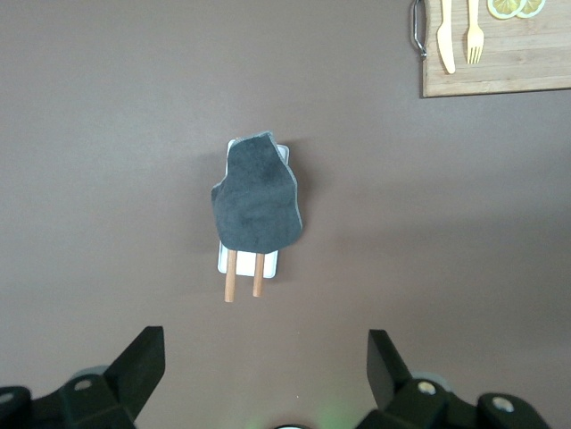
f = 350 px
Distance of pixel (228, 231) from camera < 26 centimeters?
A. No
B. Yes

A.

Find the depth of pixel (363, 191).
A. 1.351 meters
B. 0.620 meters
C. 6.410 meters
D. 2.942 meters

B.

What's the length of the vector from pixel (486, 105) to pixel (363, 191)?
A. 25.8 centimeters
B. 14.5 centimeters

A.

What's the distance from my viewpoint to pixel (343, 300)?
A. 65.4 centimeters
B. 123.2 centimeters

A.

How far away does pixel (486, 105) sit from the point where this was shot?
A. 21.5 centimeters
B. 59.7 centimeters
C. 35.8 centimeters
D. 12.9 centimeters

B.

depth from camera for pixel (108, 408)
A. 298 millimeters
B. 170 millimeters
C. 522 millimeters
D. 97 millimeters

D.

